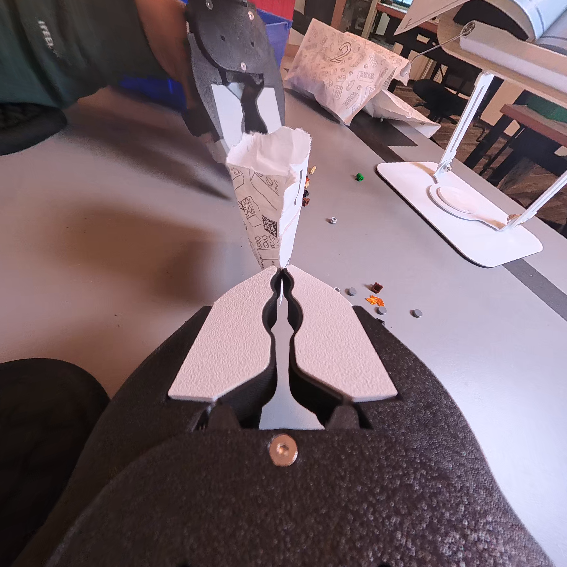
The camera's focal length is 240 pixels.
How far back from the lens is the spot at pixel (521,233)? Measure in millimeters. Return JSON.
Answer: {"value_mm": 345}
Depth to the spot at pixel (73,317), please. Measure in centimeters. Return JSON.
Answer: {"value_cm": 16.1}
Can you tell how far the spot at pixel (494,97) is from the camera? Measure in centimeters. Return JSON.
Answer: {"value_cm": 281.0}
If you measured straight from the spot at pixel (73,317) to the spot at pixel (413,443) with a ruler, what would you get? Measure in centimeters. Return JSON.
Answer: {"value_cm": 20.2}
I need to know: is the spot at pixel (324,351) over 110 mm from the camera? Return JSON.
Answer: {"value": false}
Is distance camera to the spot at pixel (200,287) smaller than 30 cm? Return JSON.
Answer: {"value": true}
